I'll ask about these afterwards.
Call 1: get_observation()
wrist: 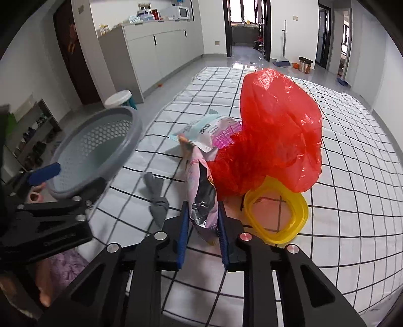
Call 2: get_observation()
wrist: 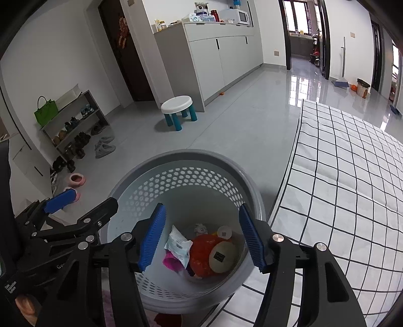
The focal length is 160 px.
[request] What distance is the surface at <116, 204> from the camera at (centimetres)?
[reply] 14.1 cm
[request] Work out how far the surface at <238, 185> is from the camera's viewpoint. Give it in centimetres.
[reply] 23.2 cm
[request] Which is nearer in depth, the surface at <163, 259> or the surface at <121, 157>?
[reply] The surface at <163, 259>
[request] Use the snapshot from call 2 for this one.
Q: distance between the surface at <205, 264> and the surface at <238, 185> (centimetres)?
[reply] 21.4 cm
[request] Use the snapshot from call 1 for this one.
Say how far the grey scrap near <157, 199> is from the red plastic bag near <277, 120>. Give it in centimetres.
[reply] 14.5 cm
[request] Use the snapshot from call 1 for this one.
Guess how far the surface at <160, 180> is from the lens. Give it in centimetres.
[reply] 19.4 cm
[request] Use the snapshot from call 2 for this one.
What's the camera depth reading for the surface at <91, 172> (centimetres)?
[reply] 113.6 cm
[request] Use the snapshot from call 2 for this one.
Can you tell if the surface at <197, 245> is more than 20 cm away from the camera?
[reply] Yes
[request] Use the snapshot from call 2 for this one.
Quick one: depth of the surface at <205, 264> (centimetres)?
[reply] 31.1 cm
